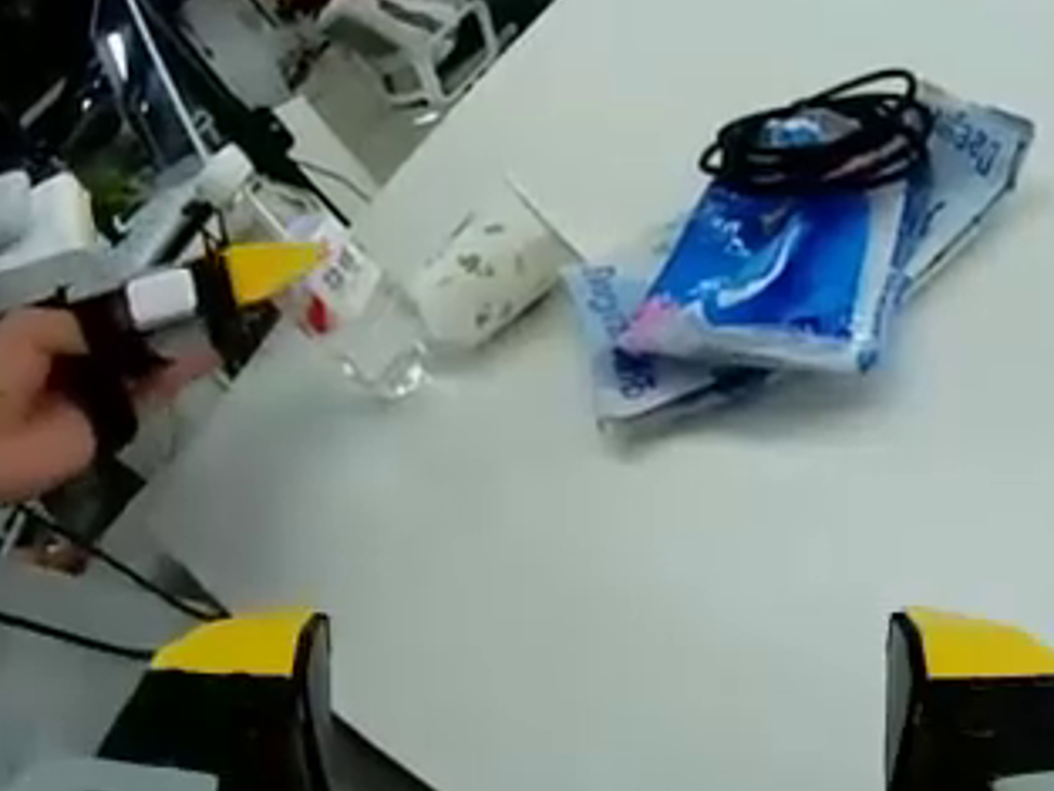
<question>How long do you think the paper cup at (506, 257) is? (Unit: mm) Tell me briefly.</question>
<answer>The span of the paper cup at (506, 257) along its longest direction is 86 mm.</answer>
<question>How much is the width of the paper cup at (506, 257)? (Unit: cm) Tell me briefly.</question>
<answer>The paper cup at (506, 257) is roughly 5.3 cm across.</answer>
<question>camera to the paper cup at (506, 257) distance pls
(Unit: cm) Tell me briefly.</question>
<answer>The paper cup at (506, 257) appears at a camera distance of 36.2 cm.</answer>
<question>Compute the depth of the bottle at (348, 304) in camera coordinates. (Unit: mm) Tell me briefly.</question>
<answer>The distance between the lens and the bottle at (348, 304) is 363 mm.</answer>
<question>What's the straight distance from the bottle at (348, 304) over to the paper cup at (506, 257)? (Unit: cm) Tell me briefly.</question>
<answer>From the bottle at (348, 304) to the paper cup at (506, 257) it is 8.9 cm.</answer>
